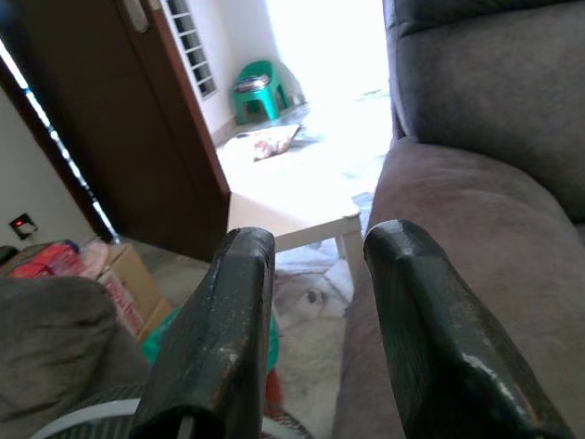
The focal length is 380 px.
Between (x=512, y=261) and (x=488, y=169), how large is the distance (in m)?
0.231

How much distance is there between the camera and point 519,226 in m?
0.420

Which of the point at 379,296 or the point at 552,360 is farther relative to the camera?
the point at 552,360

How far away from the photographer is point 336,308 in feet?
3.631

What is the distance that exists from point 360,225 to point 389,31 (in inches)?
16.87

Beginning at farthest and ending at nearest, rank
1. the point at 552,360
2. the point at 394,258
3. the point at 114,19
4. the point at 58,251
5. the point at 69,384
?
1. the point at 114,19
2. the point at 58,251
3. the point at 69,384
4. the point at 552,360
5. the point at 394,258

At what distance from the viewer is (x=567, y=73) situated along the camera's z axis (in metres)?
0.518

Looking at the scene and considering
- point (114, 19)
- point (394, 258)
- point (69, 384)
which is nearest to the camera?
point (394, 258)

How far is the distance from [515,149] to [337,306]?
27.35 inches

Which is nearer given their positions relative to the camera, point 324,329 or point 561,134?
point 561,134

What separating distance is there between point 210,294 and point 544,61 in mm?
638

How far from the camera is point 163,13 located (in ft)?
3.129

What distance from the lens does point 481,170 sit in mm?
546

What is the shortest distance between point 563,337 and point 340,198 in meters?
0.695

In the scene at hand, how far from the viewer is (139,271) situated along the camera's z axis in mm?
923

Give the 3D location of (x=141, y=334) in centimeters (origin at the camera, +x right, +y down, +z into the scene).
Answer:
(-35.8, 27.3, 88.6)

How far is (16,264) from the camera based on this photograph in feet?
2.964

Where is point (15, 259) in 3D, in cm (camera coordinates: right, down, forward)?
(-68.7, 9.9, 92.6)

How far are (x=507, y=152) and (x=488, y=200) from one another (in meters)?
0.144

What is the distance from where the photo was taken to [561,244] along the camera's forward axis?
0.417 m

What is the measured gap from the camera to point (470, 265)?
1.183ft

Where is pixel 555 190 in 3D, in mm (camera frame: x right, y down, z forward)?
(402, -44, 559)

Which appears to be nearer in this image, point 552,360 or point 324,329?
point 552,360
